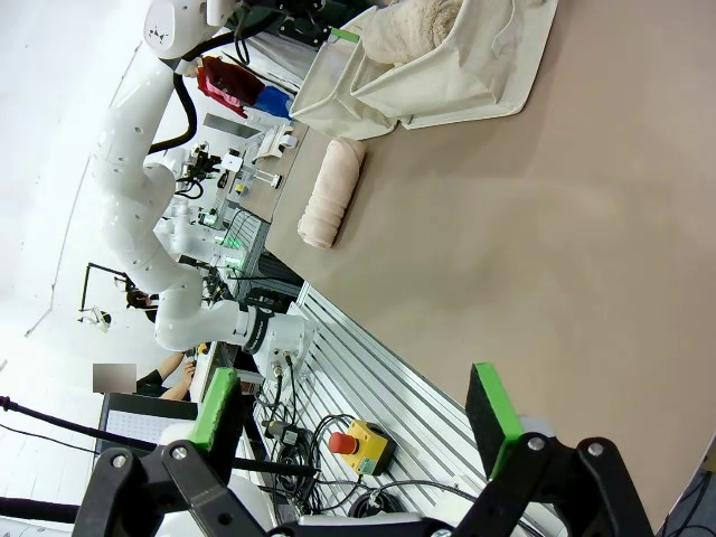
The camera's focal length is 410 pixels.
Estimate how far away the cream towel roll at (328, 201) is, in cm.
77.6
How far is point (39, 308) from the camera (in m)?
3.936
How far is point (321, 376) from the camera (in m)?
0.955
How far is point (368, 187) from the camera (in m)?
0.727
